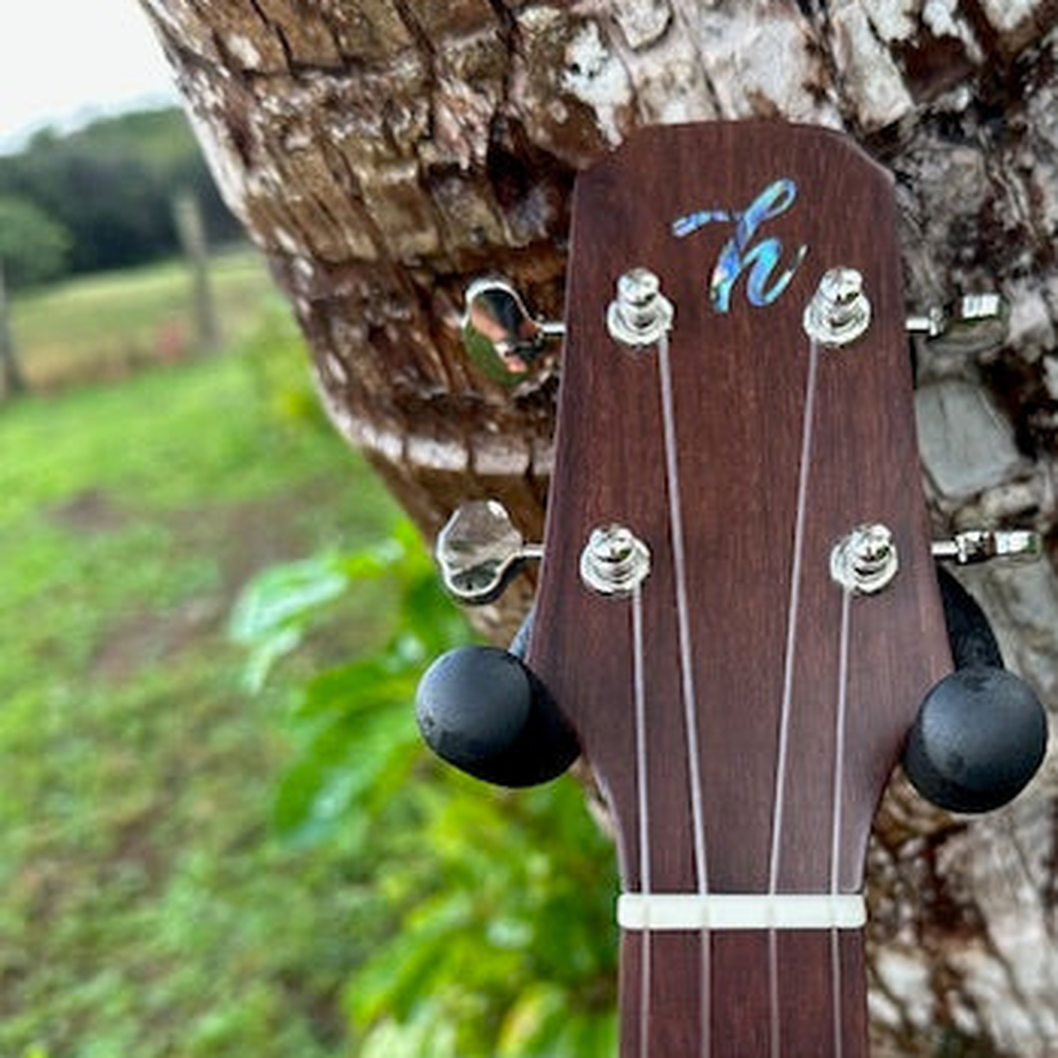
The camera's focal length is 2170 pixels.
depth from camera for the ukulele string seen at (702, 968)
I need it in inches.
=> 12.5
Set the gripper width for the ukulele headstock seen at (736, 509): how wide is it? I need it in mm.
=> 54
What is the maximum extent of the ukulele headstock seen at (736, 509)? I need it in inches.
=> 4.4
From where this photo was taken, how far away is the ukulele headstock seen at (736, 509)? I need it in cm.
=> 32.4
